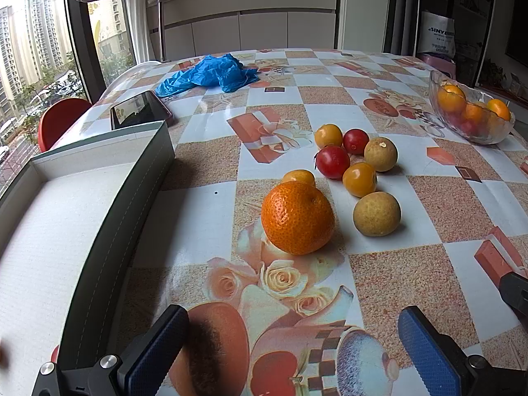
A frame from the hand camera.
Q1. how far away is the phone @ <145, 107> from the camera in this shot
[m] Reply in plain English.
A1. The photo places the phone @ <145, 107> at a depth of 0.26 m.

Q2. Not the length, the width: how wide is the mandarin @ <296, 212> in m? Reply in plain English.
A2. The span of the mandarin @ <296, 212> from edge to edge is 0.03 m.

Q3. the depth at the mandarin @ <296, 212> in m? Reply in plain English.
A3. The mandarin @ <296, 212> sits 0.11 m from the camera.

